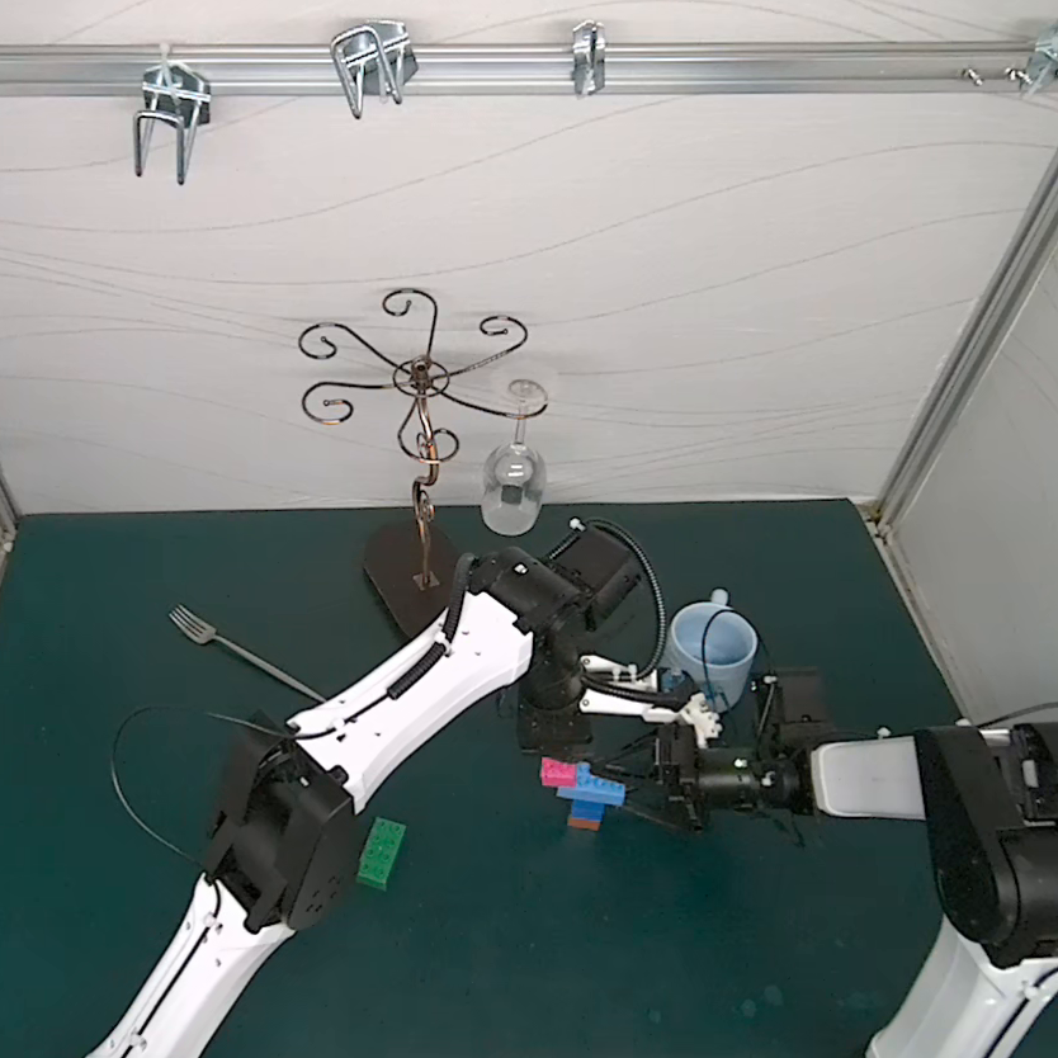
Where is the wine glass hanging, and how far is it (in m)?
(515, 485), 0.996 m
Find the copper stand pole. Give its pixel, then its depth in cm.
(421, 383), 91.6 cm
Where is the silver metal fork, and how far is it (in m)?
(193, 626), 1.133 m
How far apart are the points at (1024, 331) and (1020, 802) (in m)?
0.678
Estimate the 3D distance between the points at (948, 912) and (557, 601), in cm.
30.5
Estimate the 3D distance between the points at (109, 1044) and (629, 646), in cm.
49.9
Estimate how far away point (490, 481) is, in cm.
98.4
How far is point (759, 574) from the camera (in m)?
1.188
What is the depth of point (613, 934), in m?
0.898
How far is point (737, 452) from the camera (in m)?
1.189
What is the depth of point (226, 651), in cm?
111.1
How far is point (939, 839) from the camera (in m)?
0.554
